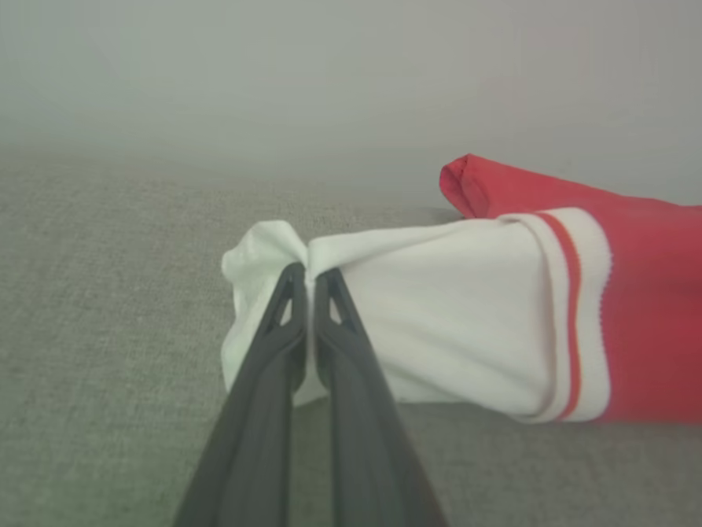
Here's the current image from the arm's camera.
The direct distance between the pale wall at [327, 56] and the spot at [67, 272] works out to 260 mm.
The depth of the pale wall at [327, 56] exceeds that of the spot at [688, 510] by 174 mm.
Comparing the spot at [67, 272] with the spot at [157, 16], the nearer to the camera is the spot at [67, 272].
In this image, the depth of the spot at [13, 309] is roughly 138 mm.
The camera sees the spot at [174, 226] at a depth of 189 mm.
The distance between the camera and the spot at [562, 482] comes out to 138 mm.
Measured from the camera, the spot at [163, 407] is 127 mm away.
